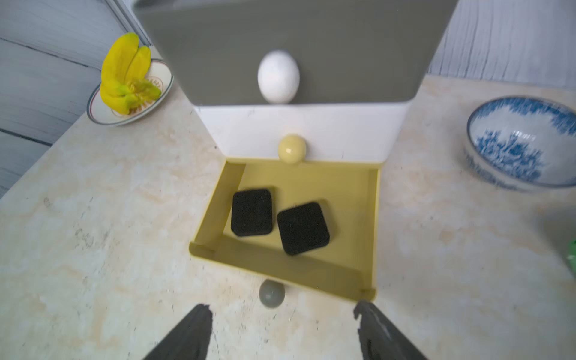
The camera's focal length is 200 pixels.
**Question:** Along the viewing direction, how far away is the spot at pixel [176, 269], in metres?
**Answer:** Approx. 0.278 m.

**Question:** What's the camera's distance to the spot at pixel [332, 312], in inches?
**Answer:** Approx. 9.0 in.

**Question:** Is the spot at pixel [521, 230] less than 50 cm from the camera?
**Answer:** Yes.

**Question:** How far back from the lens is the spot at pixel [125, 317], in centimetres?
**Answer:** Approx. 26.2 cm.

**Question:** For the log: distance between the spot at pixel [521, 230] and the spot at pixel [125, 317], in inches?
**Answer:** Approx. 19.4 in.

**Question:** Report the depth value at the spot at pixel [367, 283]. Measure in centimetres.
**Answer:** Approx. 20.0 cm.

